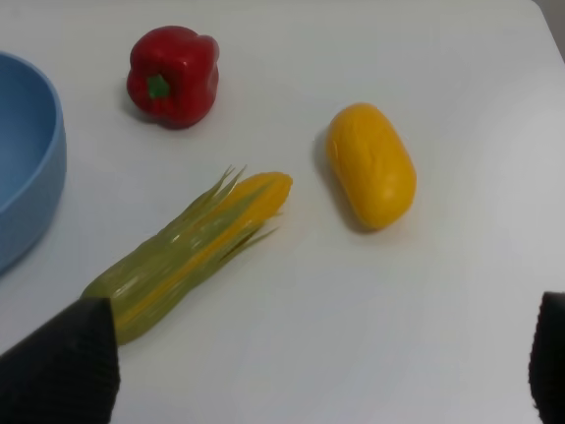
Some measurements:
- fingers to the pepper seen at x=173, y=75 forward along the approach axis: 15.9 in.
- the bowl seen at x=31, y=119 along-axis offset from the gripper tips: 14.5 in.
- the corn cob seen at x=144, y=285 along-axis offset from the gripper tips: 9.8 in.
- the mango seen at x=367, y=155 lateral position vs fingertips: Right by 1.9 in.
